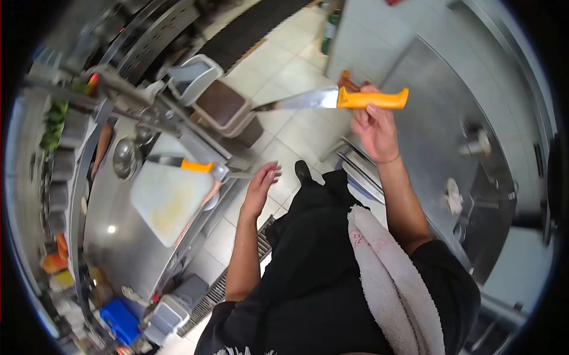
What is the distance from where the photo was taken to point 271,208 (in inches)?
58.01

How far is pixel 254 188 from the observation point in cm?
48.1

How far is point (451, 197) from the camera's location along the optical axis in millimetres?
595

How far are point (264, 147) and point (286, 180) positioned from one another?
1.074ft

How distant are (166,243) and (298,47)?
176.6 cm

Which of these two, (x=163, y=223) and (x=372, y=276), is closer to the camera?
(x=372, y=276)

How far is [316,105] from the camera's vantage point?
325 millimetres

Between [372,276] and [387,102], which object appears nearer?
[372,276]

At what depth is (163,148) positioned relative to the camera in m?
0.603

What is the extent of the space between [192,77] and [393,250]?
1240 mm

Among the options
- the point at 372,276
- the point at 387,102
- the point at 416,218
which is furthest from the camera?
the point at 416,218

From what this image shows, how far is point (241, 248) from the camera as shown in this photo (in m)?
0.449

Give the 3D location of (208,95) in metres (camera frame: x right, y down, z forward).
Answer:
(-0.423, -0.479, 0.889)

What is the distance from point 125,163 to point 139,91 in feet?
1.104

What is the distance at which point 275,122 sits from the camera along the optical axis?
1.442 m

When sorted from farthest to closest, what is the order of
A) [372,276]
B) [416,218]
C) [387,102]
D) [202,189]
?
1. [202,189]
2. [416,218]
3. [387,102]
4. [372,276]

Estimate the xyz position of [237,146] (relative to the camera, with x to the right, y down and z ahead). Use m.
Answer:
(-0.386, -0.277, 1.466)

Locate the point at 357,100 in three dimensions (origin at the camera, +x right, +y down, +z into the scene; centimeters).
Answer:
(13.1, -14.0, 28.2)

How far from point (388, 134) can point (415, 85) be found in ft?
2.866

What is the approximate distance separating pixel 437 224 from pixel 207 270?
1906 mm

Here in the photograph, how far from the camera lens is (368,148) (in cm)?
35.0

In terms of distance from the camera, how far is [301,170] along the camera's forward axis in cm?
141.5
